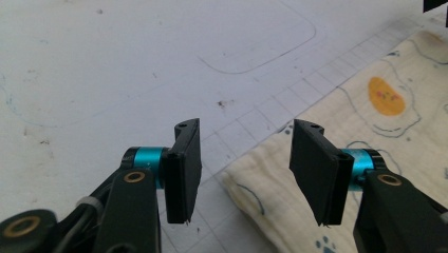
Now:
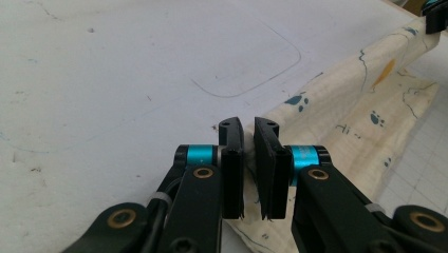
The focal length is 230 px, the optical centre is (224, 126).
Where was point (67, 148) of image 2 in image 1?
[73, 122]
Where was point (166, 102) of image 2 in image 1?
[171, 79]
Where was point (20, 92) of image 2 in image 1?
[32, 71]
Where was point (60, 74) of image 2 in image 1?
[69, 53]
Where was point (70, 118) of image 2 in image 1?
[77, 95]
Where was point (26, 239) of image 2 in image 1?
[35, 205]
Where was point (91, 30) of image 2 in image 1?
[100, 11]
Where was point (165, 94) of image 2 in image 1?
[171, 71]
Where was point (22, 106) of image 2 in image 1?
[34, 84]
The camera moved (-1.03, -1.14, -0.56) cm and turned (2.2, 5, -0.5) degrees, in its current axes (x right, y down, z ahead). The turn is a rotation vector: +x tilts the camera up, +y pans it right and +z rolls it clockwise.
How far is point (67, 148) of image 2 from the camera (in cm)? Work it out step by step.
Match in image 1: (73, 122)
Lens distortion: small
Corrected for the turn = (73, 122) rotated by (-2.2, -5, 0.5) degrees = (42, 129)
Shift in x = 42 - 67 = -25 px
Pixels from centre = 42 - 224 = -182 px
Depth = (focal length · move right - pixels from centre · move ahead) / shift = (230 · (-1.03) - (-182) · (-0.56)) / (-25) = (-236.9 - 101.92) / (-25) = -338.82 / (-25) = 13.6 cm
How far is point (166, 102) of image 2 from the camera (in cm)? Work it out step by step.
Match in image 1: (171, 79)
Lens distortion: small
Corrected for the turn = (171, 79) rotated by (-2.2, -5, 0.5) degrees = (150, 87)
Shift in x = 150 - 166 = -16 px
Pixels from centre = 150 - 224 = -74 px
Depth = (focal length · move right - pixels from centre · move ahead) / shift = (230 · (-1.03) - (-74) · (-0.56)) / (-16) = (-236.9 - 41.44) / (-16) = -278.34 / (-16) = 17.4 cm
